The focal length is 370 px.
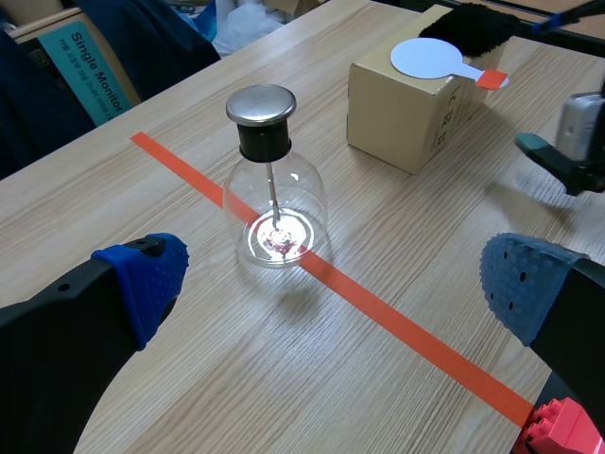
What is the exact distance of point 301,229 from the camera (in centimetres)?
32.7

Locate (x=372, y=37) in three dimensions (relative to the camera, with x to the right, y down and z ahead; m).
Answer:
(0.113, -0.331, 0.617)

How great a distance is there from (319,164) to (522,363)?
11.17 inches

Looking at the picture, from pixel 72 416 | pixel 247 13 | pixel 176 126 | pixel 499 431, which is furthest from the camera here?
pixel 247 13

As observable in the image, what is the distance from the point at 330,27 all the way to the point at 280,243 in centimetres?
49.5

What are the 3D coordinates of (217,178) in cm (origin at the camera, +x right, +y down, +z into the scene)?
(-10.3, -6.7, 43.9)

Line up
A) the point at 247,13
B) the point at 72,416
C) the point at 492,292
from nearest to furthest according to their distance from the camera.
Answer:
the point at 72,416 → the point at 492,292 → the point at 247,13

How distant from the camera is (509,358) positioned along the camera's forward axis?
0.29m

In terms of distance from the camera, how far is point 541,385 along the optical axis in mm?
275

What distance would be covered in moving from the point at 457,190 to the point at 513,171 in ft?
0.24

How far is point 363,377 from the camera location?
0.29m

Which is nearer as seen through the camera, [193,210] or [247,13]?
[193,210]

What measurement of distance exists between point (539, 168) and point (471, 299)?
0.637 feet

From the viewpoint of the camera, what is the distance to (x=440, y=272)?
33.9 cm

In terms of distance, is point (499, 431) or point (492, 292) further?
point (499, 431)

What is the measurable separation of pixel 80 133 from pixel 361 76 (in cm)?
42.5

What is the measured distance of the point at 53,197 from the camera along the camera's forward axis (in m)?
0.44

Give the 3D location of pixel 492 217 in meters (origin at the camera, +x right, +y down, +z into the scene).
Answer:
(0.188, -0.018, 0.374)

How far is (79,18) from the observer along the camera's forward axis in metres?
0.52

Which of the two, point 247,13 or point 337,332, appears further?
point 247,13

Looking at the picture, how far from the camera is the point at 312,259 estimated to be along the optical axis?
357 millimetres

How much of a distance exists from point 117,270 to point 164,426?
24.8cm

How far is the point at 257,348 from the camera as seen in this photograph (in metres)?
0.31
